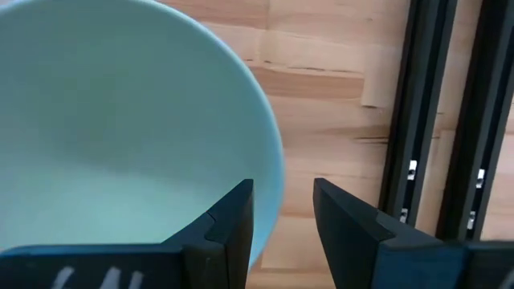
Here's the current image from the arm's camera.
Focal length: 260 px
The dark frame rail at (418, 120) closer than 30cm to the fingertips?

Yes

